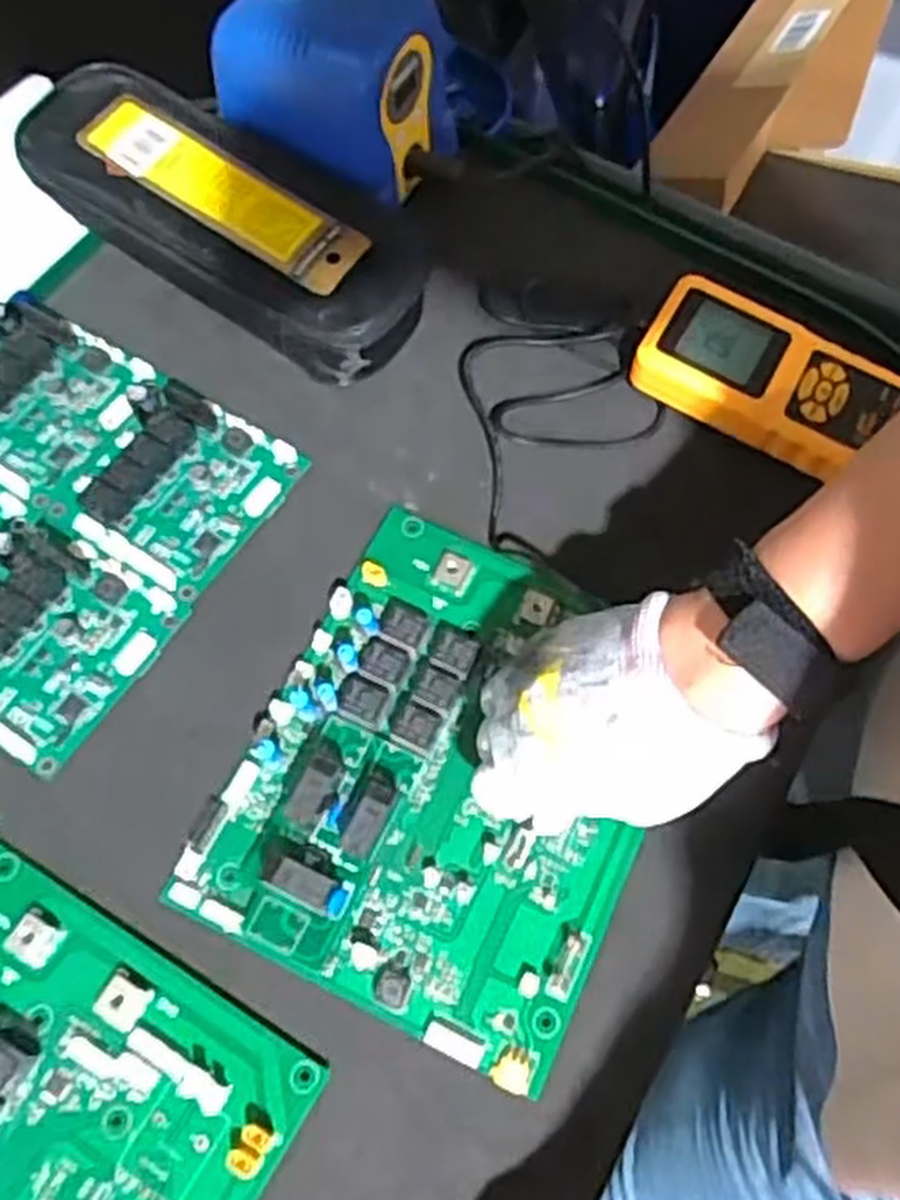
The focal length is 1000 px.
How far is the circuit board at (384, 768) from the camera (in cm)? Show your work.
Edge pixels: (563, 581), (333, 994)
Actual span ≈ 20.5 cm
Apparent span = √((563 − 333)² + (994 − 581)²) = 473 px
Distance from the camera = focal length × actual span / apparent span = 1000 × 20.5 / 473 = 43.3 cm
